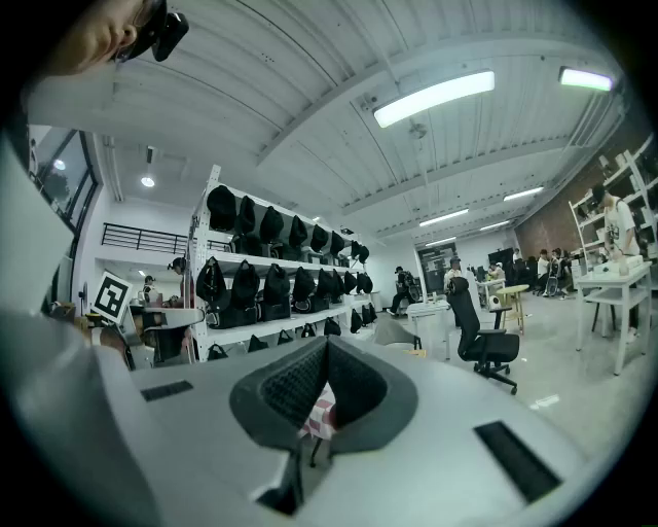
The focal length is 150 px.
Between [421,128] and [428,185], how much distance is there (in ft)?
4.583

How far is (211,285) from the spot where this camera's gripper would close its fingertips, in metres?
0.751

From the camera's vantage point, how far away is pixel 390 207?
10.635 ft

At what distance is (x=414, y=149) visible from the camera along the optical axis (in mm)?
1695

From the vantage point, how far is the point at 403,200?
295.3 cm

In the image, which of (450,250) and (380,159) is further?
(450,250)

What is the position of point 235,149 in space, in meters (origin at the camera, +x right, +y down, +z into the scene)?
(-1.089, -1.300, 1.424)

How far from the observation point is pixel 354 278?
162.3cm

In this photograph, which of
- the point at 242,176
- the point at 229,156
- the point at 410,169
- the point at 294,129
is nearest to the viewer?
the point at 294,129

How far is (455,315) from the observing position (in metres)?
1.127

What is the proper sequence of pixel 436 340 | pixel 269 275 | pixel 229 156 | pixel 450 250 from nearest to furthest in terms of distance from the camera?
1. pixel 269 275
2. pixel 229 156
3. pixel 436 340
4. pixel 450 250

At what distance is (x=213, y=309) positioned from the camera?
0.580m

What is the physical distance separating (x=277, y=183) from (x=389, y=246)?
4134mm

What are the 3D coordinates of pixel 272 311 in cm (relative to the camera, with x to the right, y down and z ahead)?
(-41.2, 37.3, 107.4)

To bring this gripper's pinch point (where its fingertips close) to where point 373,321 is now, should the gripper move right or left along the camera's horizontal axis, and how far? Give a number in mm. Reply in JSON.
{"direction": "right", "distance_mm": 614}

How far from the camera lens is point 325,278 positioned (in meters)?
1.244

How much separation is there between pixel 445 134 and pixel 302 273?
2.416m

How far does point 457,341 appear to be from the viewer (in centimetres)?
202.1

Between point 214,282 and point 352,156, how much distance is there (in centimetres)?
210.1

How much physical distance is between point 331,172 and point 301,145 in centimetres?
63.7

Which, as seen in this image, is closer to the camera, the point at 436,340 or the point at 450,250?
the point at 436,340

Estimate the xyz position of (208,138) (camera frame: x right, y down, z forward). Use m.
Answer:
(-1.319, -1.336, 1.164)

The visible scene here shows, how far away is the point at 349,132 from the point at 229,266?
1811mm

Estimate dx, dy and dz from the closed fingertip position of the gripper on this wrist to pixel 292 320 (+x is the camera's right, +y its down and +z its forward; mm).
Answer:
(-241, 355, 894)

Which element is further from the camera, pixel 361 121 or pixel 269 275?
pixel 361 121

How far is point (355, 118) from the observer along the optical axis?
4.226 ft

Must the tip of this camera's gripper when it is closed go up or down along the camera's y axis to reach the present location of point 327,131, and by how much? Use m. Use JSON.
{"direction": "up", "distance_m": 1.490}
